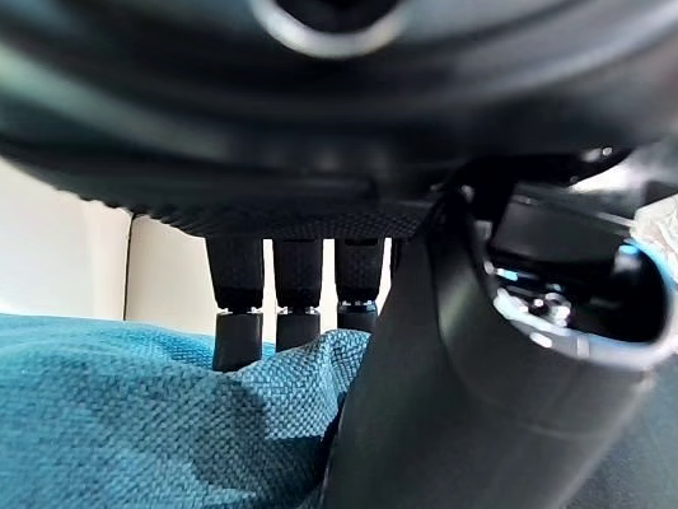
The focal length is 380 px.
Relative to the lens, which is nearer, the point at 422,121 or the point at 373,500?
the point at 422,121

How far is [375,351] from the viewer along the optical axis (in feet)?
0.269

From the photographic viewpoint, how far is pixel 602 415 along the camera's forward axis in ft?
0.197

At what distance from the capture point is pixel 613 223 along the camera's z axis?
2.51 inches

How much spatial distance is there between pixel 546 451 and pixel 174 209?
79 millimetres

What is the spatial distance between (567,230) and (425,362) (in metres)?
0.033

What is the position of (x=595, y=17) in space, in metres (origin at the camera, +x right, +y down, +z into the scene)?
(0.031, -0.028, 0.048)

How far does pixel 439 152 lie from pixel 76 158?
58mm

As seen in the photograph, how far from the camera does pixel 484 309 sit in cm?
6.1

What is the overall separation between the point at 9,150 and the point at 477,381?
8.5 centimetres

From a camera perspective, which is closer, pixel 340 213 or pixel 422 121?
pixel 422 121

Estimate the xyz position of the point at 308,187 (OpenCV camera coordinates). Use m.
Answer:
(-0.005, -0.012, 0.068)

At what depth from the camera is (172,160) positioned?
6.3 centimetres

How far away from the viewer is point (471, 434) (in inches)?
2.62

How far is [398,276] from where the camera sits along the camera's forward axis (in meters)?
0.077

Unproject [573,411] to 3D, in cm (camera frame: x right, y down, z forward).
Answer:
(3.7, 2.5, 6.0)

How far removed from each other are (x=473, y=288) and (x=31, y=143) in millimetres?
74

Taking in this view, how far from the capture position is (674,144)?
6.5cm

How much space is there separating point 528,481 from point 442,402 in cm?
2.0

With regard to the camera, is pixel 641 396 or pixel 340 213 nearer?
pixel 641 396

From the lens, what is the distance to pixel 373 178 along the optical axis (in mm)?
66
